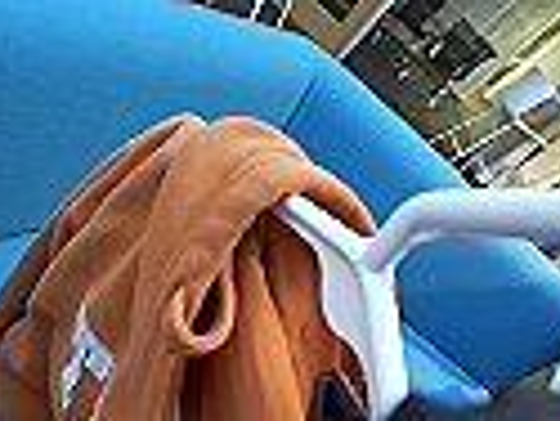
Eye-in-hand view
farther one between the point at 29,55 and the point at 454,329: The point at 454,329
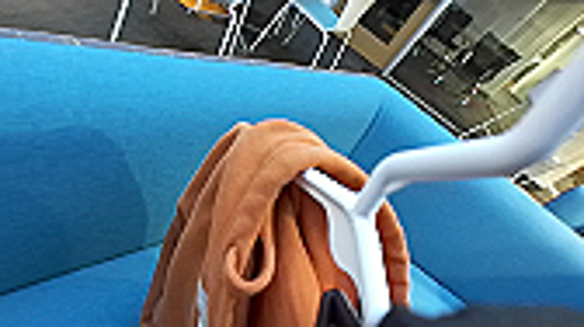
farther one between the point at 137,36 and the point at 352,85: The point at 137,36
